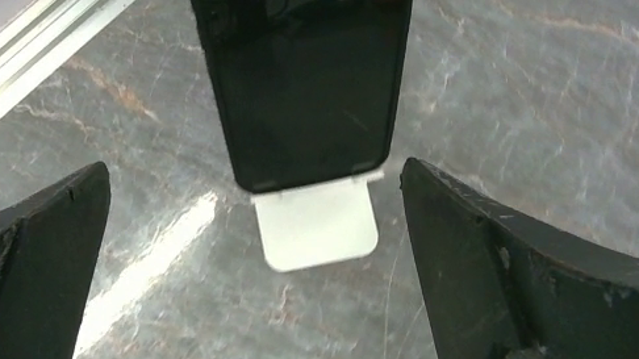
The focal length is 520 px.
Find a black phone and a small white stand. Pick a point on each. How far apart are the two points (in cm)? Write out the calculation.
Black phone: pixel (300, 25), depth ≈ 17.7 cm
Small white stand: pixel (317, 222), depth ≈ 29.5 cm
Gap across the image ≈ 9.5 cm
Depth gap = 29.5 - 17.7 = 11.8 cm
Distance = √(gap across the image² + depth gap²) = √(9.5² + 11.8²) = 15.1 cm
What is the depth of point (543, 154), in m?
0.31
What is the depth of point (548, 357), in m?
0.08
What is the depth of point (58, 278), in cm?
11.3
